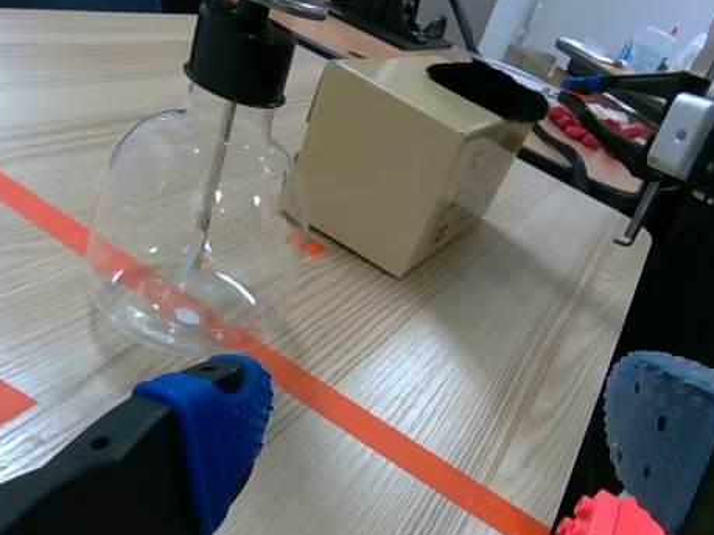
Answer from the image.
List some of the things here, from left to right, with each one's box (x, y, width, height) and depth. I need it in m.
1. beige box: [297, 56, 230, 221], 0.369 m
2. clear plastic container: [625, 26, 52, 47], 1.827 m

